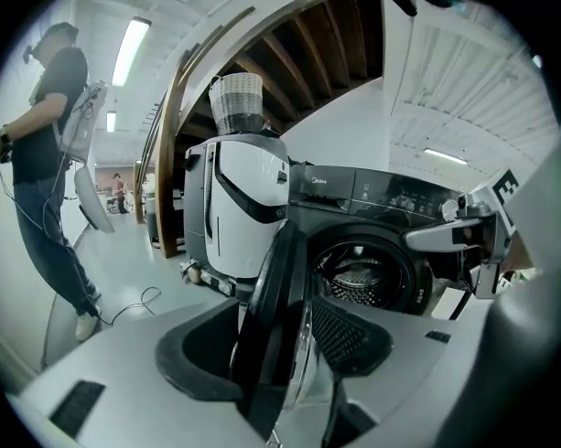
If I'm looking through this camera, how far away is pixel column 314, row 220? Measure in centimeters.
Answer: It's about 43.7 centimeters away.
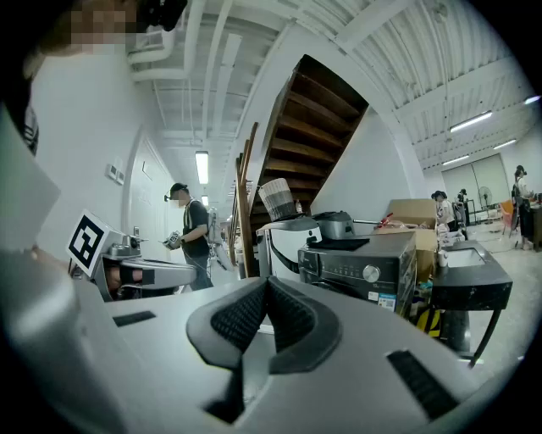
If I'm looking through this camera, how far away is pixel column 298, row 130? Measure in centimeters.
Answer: It's about 130.7 centimeters away.
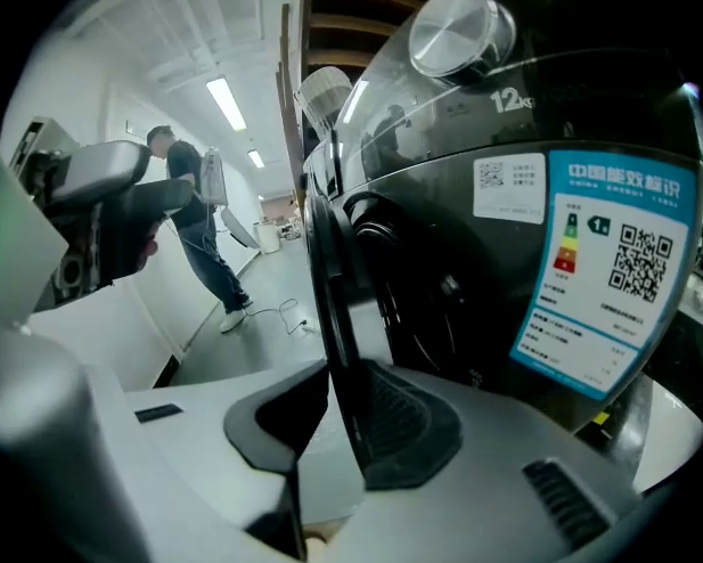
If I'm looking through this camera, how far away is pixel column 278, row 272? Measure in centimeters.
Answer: It's about 236.0 centimeters away.
